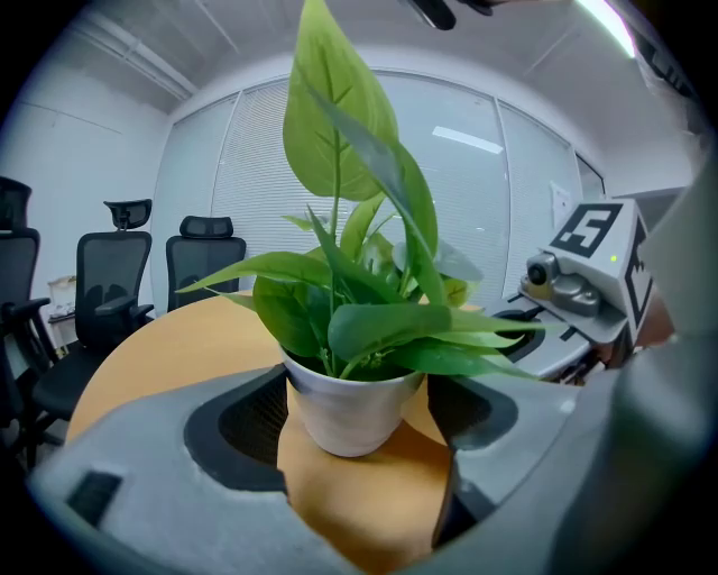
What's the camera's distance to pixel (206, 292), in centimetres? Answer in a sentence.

The depth of pixel (206, 292) is 83.3 centimetres.

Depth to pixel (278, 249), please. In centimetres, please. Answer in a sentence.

The z-distance from the camera to pixel (278, 249) is 104.5 centimetres.

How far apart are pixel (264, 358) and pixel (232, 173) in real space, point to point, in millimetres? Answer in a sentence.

The actual distance between pixel (264, 358) and pixel (232, 173) is close to 1481 millimetres.

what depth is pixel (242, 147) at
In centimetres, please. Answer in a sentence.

The distance between the lens and pixel (242, 147) is 93.7 centimetres.

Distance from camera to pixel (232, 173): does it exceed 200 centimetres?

No

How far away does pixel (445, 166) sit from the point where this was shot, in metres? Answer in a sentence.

Pixel (445, 166) appears at a camera distance of 0.914 metres.

